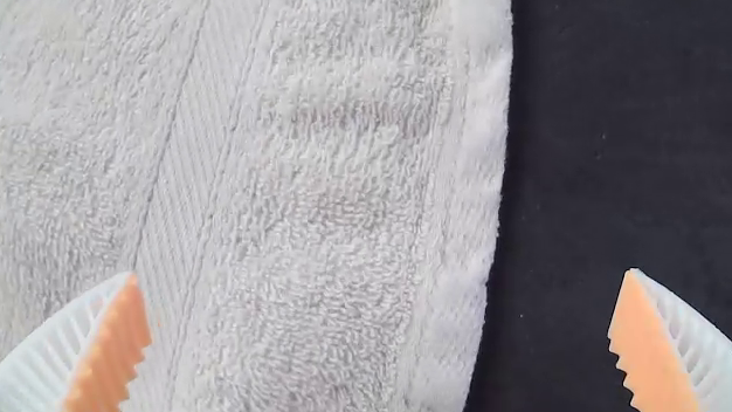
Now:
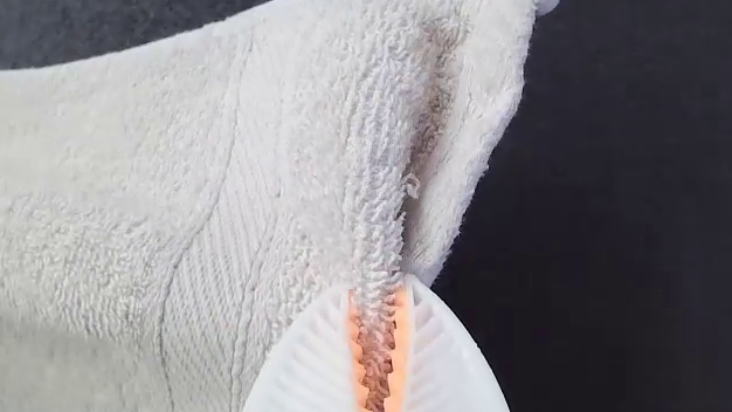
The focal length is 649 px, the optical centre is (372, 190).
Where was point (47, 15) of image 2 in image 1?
out of view
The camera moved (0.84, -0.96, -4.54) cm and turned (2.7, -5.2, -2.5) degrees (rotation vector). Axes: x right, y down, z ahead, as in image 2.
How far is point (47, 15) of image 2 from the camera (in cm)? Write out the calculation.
Match in image 1: out of view, so can't triangulate
Estimated depth ≈ 25.3 cm
